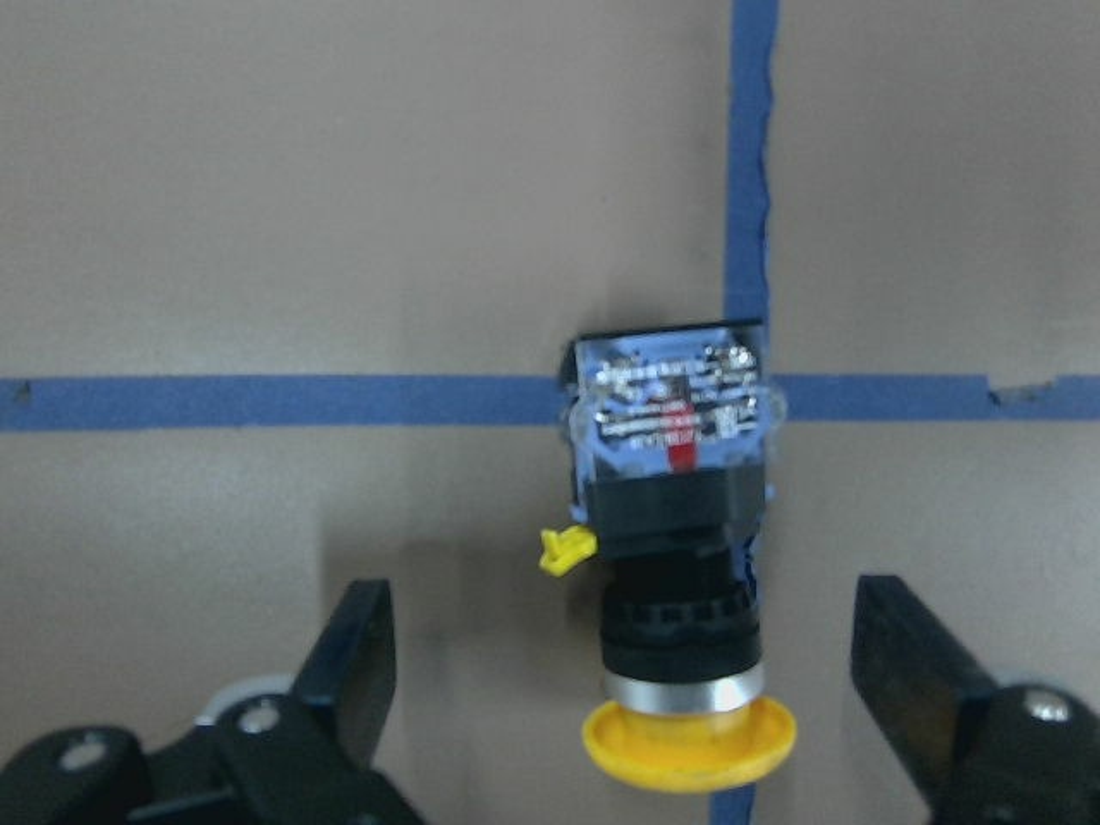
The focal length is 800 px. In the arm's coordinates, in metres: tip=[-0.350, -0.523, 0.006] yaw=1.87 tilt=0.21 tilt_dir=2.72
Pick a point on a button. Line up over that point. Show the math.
Button: pixel (679, 550)
Going straight down, the gripper lands at: (621, 605)
Gap right in the image ≈ 0.007 m
Gap up in the image ≈ 0.015 m
Image right, in the arm's axes = (cos(yaw), sin(yaw)) = (cos(1.87), sin(1.87)) = (-0.295, 0.956)
Image up, in the arm's axes = (-sin(yaw), cos(yaw)) = (-0.956, -0.295)
Move = gap right × image right + gap up × image up = 0.007 × (-0.295, 0.956) + 0.015 × (-0.956, -0.295) = (-0.016, 0.002) m
Goal = tip + move = (-0.350, -0.523) + (-0.016, 0.002) = (-0.366, -0.521) m
Distance to move = √((-0.016)² + 0.002²) = 0.016 m
Lined up before the move (within 0.02 m)? 0.016 < 0.02, so yes
